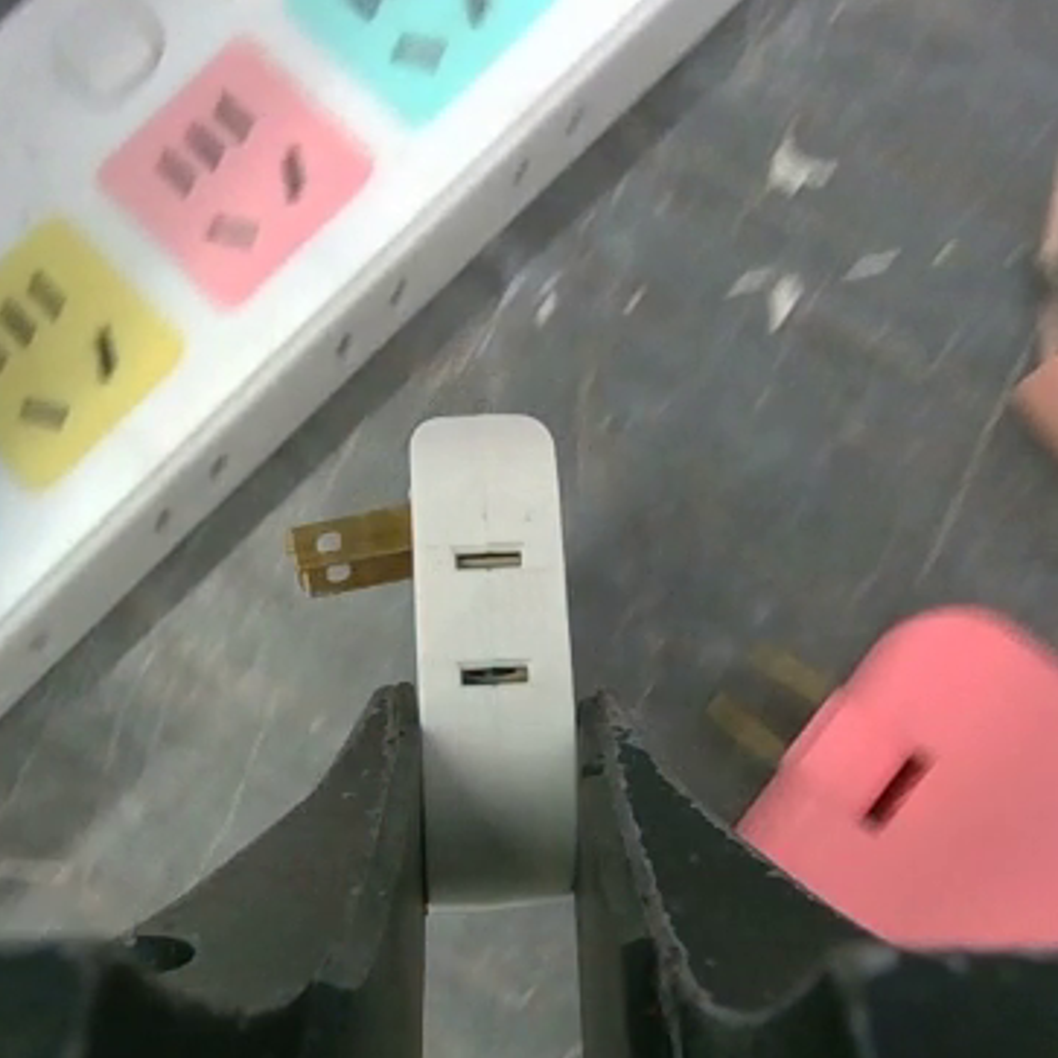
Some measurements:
(1) A robot computes the horizontal offset from the white power strip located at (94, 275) to the white plug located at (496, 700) in image pixels, with x increasing rightward. Is that offset positive or negative?
Solution: positive
(2) In normalised coordinates running from -1 at the right edge to +1 at the left edge, is the white power strip's horizontal coordinate positive or negative?
Solution: positive
(3) If the photo is trimmed a little at a time from the bottom, which of the white power strip or the white plug gets cut off first?
Solution: the white plug
